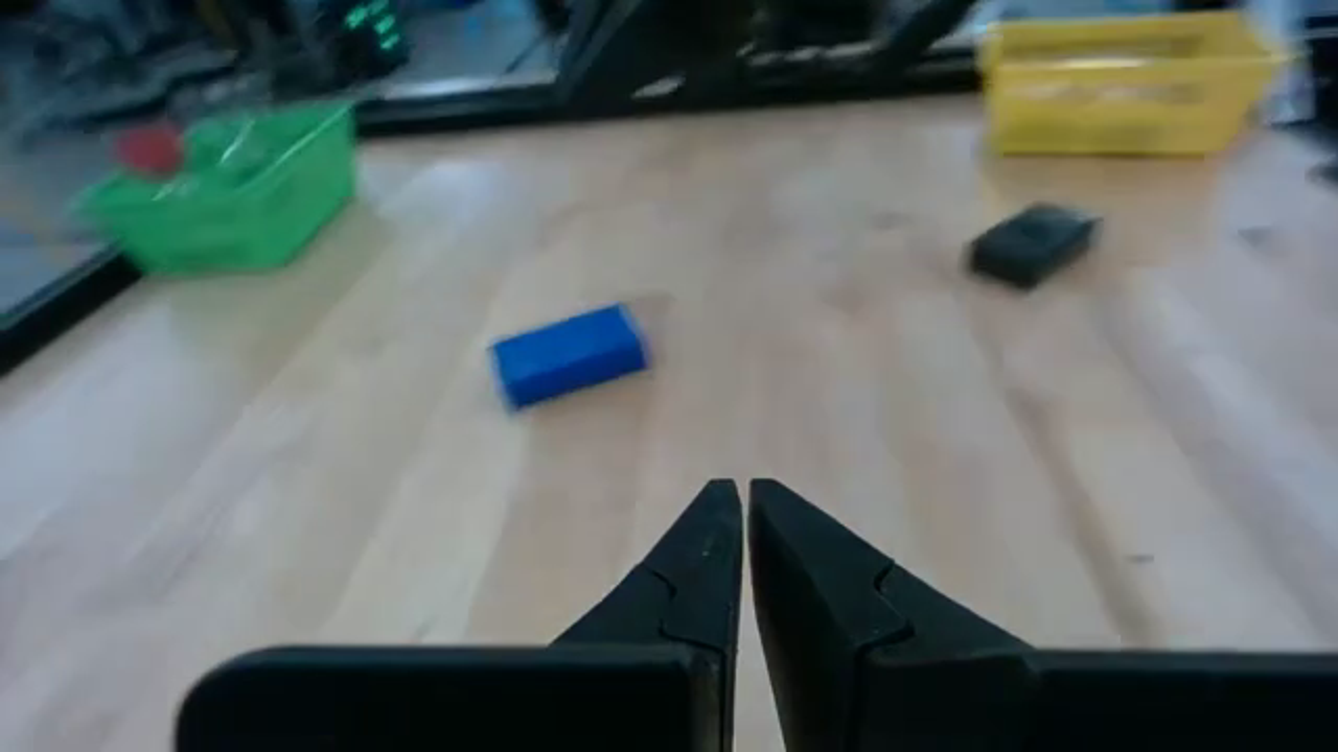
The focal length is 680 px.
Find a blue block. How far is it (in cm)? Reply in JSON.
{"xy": [569, 358], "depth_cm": 28.3}
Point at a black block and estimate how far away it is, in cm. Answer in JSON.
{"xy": [1029, 243], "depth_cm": 31.5}
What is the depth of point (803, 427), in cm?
25.8
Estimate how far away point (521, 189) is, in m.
0.473
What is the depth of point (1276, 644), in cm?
17.5
